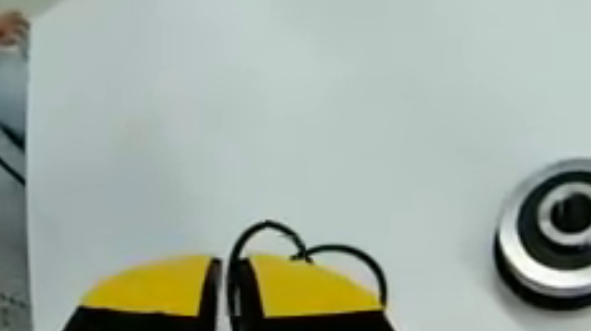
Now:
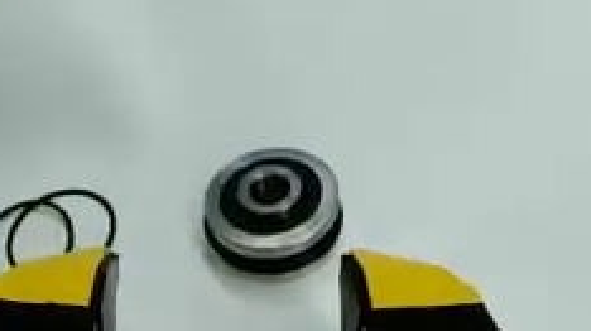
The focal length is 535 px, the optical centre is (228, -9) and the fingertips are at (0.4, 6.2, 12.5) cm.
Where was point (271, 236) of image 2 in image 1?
[577, 271]
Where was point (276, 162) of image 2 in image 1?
[576, 178]
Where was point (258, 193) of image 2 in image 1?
[560, 218]
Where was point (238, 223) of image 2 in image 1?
[540, 257]
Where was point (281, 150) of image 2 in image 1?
[573, 162]
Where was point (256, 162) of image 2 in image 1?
[553, 179]
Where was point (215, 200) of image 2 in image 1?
[513, 229]
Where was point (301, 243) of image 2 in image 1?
out of view
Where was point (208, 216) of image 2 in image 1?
[504, 249]
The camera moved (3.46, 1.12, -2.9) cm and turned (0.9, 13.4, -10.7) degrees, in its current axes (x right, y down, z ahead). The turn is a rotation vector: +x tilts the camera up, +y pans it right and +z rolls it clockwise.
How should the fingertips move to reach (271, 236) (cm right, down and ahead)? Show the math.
Match in image 1: (577, 271)
Lens distortion: too large to triangulate
Depth: about 13.8 cm
Right of the camera: about 1.2 cm
Down from the camera: about 6.8 cm
From the fingertips = (right, down, depth) - fingertips = (1.2, 6.8, 13.8) - (0.4, 6.2, 12.5) = (0.8, 0.6, 1.3) cm
Would the fingertips close on that exact spot? maybe
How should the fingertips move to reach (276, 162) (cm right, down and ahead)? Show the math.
Match in image 1: (576, 178)
Lens distortion: too large to triangulate
Depth: about 16.2 cm
Right of the camera: about 1.5 cm
Down from the camera: about 5.4 cm
From the fingertips = (right, down, depth) - fingertips = (1.5, 5.4, 16.2) - (0.4, 6.2, 12.5) = (1.1, -0.8, 3.7) cm
Would the fingertips close on that exact spot? no
